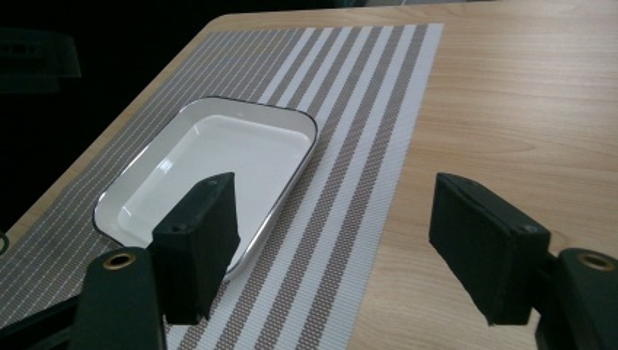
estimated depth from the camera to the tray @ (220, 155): 276 mm
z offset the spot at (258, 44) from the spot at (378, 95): 105 mm
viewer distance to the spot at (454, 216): 89 mm
